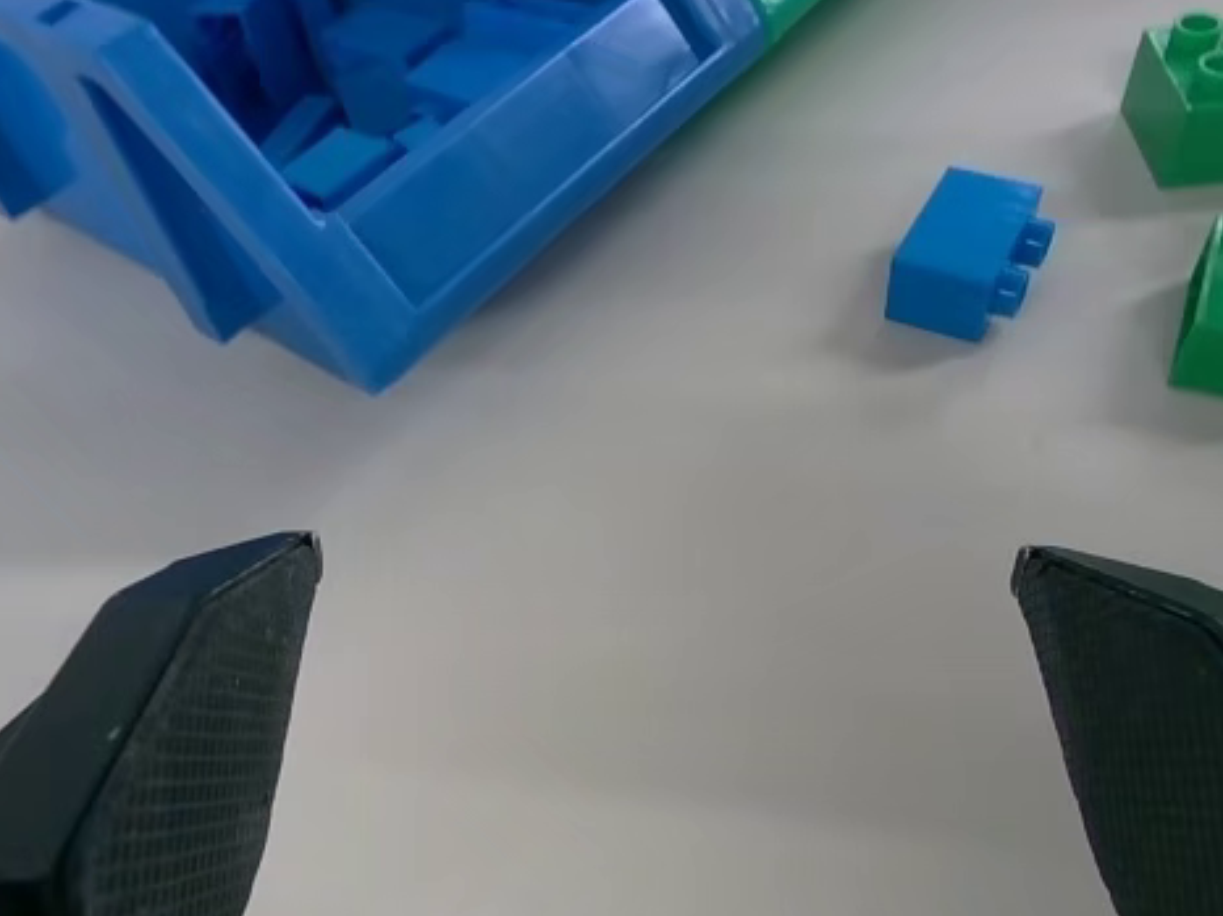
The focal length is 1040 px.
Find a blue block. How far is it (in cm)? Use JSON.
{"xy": [964, 258], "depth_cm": 19.2}
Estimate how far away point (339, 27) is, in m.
0.274
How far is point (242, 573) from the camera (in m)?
0.083
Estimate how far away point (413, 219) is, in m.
0.185
